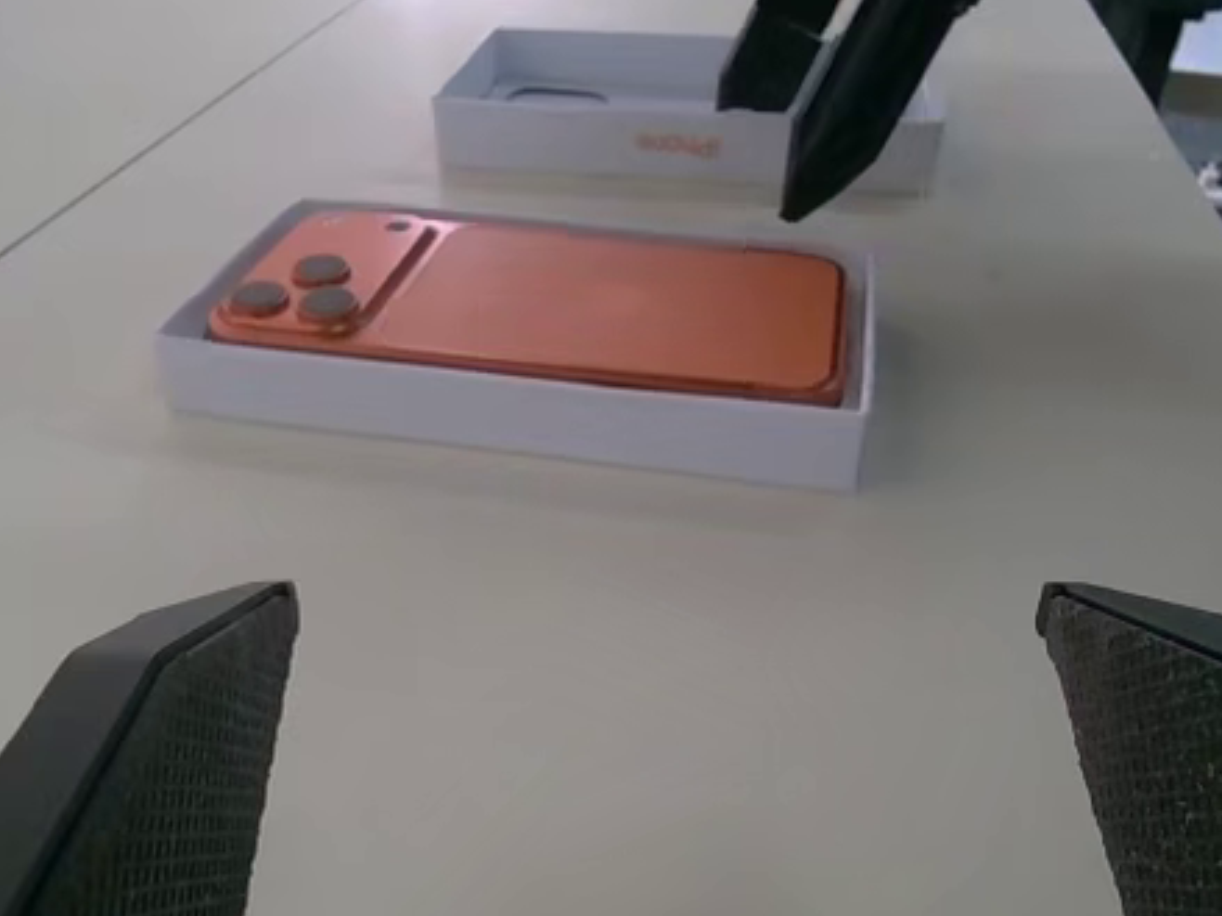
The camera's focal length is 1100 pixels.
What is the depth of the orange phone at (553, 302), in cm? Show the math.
Real size ≈ 15.8 cm
Edge pixels: (245, 272), (843, 332)
Size in pixels = √((843 - 245)² + (332 - 272)²) = 601 px
Distance from the camera = focal length × real size / size in pixels = 1100 × 15.8 / 601 = 28.9 cm
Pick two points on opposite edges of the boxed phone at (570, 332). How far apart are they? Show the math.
Real size ≈ 17.8 cm
Edge pixels: (205, 288), (874, 370)
Size in pixels = √((874 - 205)² + (370 - 288)²) = 674 px
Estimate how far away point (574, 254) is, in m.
0.305
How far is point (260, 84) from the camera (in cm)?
51.3
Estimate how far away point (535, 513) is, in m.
0.261
